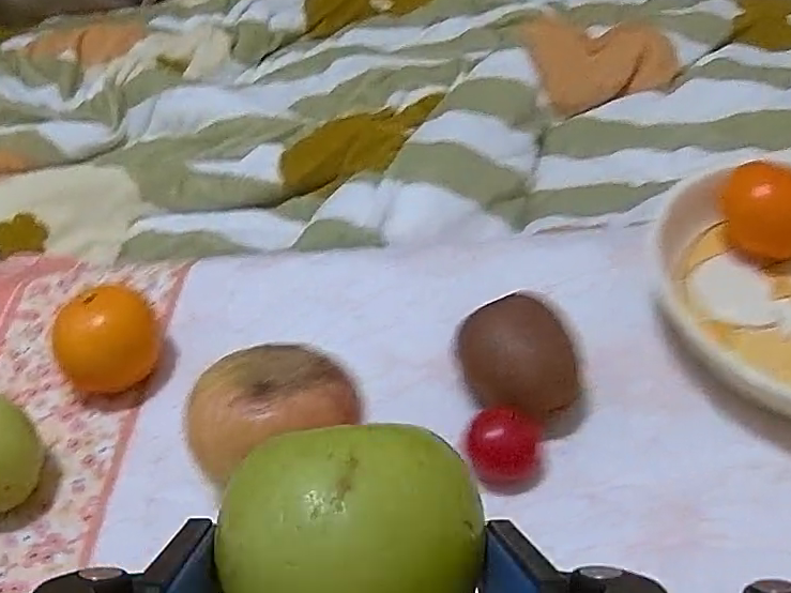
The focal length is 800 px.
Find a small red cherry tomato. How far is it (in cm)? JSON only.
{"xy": [502, 444], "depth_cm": 31.9}
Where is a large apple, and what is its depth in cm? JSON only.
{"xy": [347, 541], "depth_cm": 11.7}
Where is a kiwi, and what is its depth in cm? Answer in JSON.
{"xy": [514, 343], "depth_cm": 33.8}
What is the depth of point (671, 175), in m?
0.79
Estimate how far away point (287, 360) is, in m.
0.32
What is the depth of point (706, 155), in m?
0.79
